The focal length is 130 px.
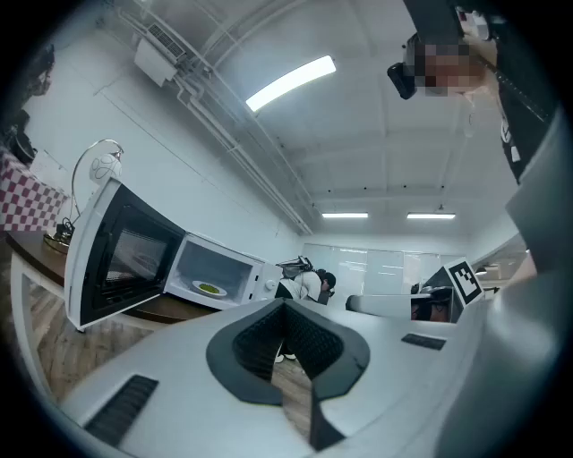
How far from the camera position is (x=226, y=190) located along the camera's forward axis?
8.675 feet

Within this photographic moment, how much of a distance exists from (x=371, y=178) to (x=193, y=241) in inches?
154.02

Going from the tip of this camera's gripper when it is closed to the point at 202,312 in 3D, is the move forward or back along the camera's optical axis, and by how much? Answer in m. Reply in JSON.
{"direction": "forward", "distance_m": 0.278}

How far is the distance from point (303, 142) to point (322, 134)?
0.47 meters

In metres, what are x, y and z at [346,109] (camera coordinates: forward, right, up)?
(1.905, 1.108, 2.225)

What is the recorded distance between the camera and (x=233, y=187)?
2.75 m

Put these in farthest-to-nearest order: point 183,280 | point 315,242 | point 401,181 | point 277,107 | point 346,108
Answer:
point 315,242
point 401,181
point 277,107
point 346,108
point 183,280

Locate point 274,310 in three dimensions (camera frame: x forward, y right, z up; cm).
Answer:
(8.7, -0.9, -5.8)

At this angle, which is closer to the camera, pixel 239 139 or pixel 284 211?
pixel 239 139

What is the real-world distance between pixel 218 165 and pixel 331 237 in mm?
3919

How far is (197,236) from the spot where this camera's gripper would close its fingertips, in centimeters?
48.8

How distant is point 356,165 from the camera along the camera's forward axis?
114.48 inches

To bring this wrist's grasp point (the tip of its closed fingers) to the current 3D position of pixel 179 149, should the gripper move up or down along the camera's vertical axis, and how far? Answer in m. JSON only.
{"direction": "up", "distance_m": 1.424}

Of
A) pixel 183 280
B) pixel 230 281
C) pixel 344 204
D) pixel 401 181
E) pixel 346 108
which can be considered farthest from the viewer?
pixel 344 204

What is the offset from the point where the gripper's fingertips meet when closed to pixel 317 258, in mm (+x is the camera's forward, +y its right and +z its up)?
(4294, 998, -961)

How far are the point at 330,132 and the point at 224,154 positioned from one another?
2.28 metres

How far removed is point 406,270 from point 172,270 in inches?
185.08

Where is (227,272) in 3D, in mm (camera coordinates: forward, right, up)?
(722, -342, -252)

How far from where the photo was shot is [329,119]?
2173 millimetres

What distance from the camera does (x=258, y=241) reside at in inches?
135.13

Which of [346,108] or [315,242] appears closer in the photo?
[346,108]

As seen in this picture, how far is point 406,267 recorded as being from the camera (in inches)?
119.93

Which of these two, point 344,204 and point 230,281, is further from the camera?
point 344,204

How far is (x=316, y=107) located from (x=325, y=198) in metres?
2.48

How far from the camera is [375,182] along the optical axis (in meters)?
3.15

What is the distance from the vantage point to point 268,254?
12.235 ft

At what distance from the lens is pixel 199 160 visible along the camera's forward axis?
2.09 meters
